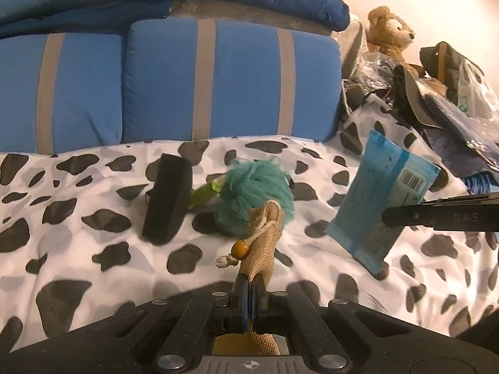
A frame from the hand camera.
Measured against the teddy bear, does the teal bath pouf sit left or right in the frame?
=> Left
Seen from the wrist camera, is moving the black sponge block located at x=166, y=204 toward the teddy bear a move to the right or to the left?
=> Right
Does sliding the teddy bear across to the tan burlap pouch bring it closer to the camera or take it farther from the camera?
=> Closer
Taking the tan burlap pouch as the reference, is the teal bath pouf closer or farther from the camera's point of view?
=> Farther
